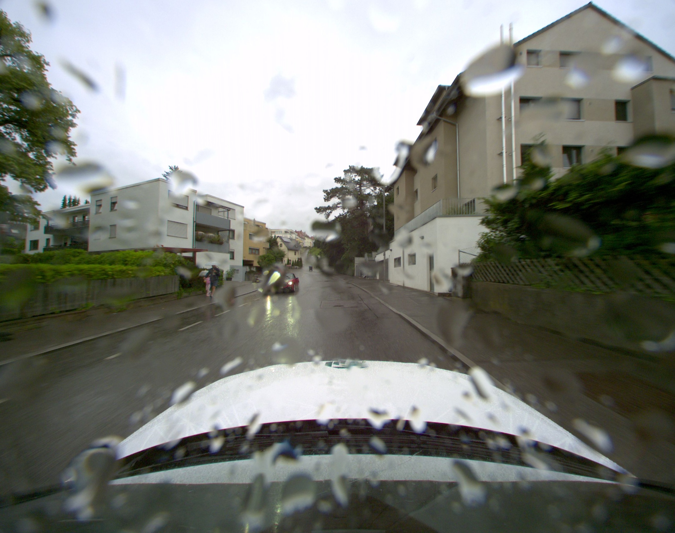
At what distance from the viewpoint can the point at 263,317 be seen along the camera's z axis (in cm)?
793

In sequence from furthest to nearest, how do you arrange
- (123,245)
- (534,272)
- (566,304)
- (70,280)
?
(123,245)
(70,280)
(534,272)
(566,304)

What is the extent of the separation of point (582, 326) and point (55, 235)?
51563 mm

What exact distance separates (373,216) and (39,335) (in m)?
34.9

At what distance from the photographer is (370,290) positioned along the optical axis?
50.3 ft

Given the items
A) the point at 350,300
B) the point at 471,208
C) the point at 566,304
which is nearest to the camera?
the point at 566,304

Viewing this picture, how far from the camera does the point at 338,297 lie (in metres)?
12.6

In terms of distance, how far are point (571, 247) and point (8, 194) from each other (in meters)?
29.9

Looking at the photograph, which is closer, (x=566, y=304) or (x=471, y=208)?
(x=566, y=304)

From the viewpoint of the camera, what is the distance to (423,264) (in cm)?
1392

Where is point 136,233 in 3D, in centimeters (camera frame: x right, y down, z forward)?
(-1908, -292, 2336)

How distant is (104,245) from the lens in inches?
999

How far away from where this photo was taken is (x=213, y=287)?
12952mm

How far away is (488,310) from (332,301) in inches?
243

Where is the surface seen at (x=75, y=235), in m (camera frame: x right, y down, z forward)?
(-34.51, -3.73, 32.71)

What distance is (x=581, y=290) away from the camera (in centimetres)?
439

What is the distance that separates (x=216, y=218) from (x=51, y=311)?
23.1 m

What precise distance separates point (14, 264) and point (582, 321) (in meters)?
12.2

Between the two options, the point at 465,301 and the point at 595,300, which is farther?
the point at 465,301

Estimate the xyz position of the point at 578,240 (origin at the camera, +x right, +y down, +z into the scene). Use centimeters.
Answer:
(438, -44, 468)

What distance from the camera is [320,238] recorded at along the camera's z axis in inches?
2626

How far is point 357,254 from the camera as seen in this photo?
4092 centimetres

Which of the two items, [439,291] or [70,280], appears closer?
[70,280]
